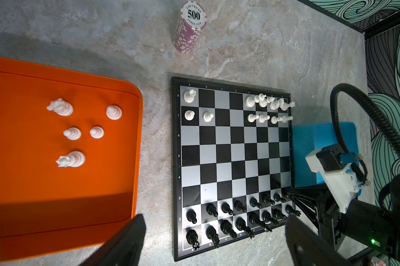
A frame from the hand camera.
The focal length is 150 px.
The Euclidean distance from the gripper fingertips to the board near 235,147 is 21.2 cm.
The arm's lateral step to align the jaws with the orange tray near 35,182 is 22.5 cm to the left.
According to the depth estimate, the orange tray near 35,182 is 19.3 cm from the camera.
